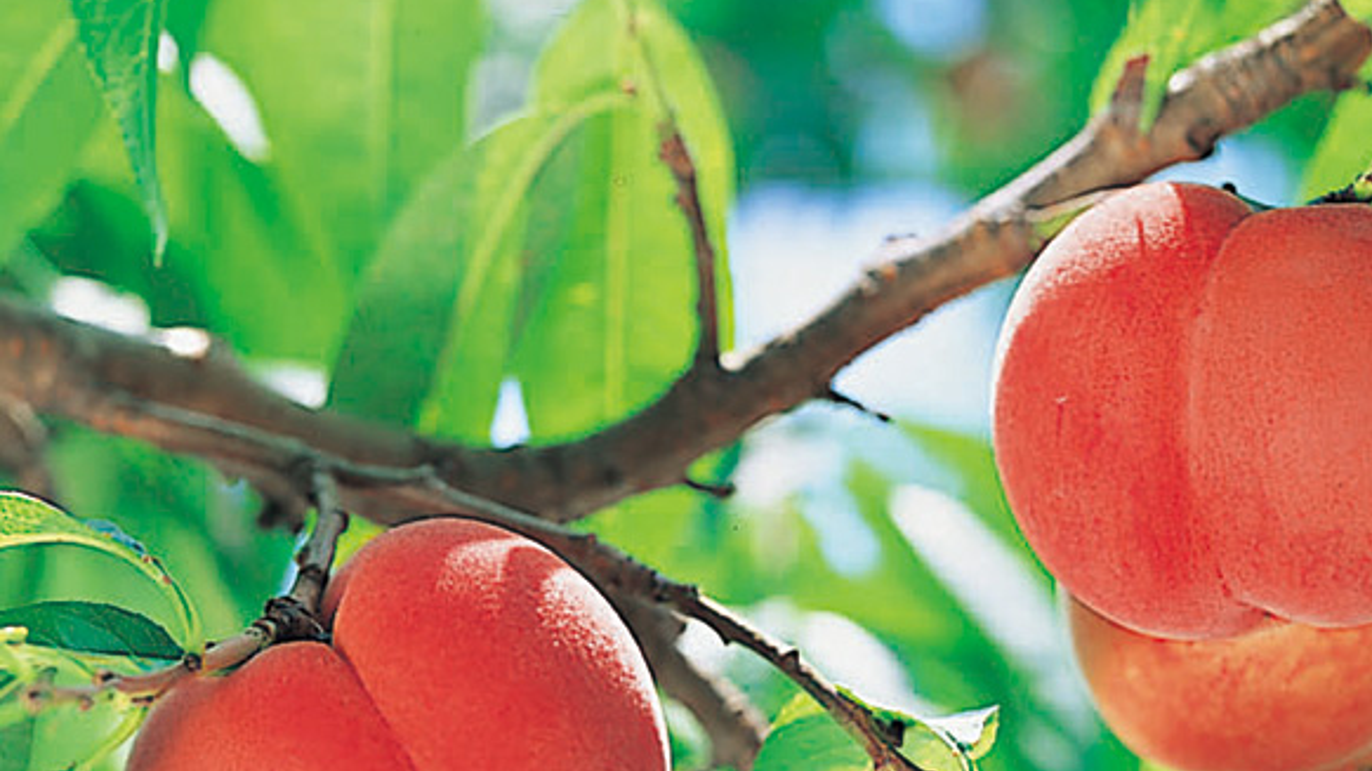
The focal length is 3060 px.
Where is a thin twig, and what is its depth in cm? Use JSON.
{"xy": [698, 239], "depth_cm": 47.9}
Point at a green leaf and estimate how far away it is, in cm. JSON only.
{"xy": [621, 222], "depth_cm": 55.6}
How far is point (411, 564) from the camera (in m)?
0.41
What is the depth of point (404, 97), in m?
0.59
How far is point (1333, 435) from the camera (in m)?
0.40
